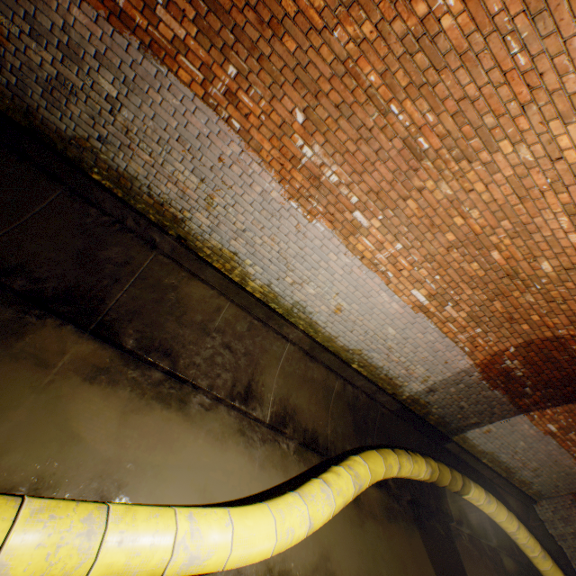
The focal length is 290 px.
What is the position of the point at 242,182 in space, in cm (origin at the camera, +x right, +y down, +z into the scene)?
(-56, -131, 357)

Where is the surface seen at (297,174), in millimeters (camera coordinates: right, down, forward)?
(113, -1367, 3457)

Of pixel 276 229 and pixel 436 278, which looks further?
pixel 436 278

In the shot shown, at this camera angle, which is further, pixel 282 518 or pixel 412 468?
pixel 412 468

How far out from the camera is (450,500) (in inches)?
242

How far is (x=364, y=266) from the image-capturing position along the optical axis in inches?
164

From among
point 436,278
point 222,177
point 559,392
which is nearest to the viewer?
point 222,177

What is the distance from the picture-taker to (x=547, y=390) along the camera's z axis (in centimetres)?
545

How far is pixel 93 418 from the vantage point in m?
2.75

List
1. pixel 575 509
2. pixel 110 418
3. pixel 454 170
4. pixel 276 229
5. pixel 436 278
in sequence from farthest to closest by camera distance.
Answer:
pixel 575 509 → pixel 436 278 → pixel 276 229 → pixel 454 170 → pixel 110 418

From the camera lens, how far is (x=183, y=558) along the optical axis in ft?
6.68

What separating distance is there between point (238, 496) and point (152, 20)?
4.97 m

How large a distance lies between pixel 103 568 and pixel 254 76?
161 inches

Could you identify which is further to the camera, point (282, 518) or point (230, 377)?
point (230, 377)

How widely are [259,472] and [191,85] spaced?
452 centimetres

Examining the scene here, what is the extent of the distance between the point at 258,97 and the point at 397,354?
449 cm

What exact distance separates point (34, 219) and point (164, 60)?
226cm

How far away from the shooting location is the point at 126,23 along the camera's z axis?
2750 millimetres

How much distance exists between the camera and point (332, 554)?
3.64 metres

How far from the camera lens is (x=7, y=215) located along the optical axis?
3.13 meters

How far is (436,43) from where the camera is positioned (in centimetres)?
229

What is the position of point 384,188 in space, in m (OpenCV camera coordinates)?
(1.15, -1.18, 3.43)

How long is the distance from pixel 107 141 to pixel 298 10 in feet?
8.15
